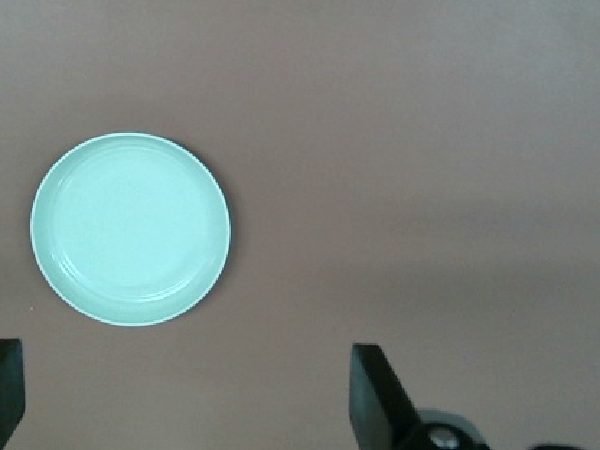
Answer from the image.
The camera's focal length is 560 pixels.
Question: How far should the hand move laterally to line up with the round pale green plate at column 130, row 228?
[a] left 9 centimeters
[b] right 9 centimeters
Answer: [a]

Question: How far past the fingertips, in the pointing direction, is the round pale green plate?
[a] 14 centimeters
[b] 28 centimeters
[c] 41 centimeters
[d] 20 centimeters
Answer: [c]

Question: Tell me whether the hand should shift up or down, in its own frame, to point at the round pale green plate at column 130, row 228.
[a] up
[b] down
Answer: [b]

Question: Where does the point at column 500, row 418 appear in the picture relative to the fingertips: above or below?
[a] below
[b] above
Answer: [a]

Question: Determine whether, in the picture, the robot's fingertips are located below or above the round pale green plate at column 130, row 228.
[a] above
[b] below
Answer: [b]

